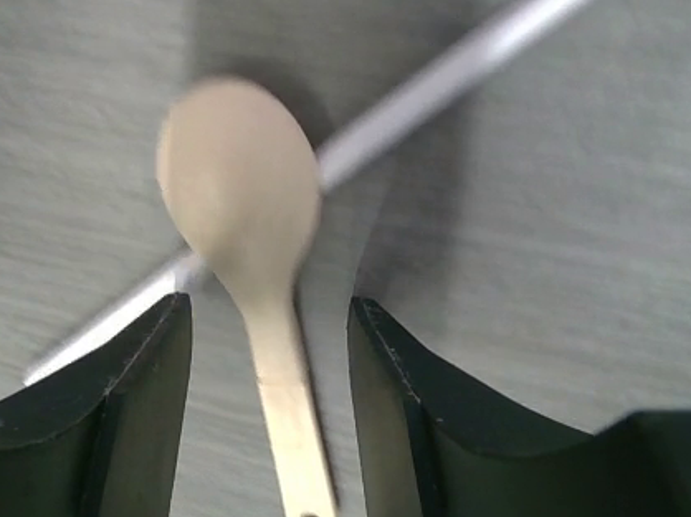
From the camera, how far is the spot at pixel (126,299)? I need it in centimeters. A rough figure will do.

Maybe 16 cm.

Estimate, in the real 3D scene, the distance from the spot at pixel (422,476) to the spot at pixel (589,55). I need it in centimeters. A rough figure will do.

Estimated: 8 cm.

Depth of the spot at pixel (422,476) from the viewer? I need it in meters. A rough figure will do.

The camera is 0.08 m from the spot at pixel (422,476).

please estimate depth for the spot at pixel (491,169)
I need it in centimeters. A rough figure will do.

It's roughly 13 cm from the lens.

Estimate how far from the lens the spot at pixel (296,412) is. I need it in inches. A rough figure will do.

Approximately 6 in.

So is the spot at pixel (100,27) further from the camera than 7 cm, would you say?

yes

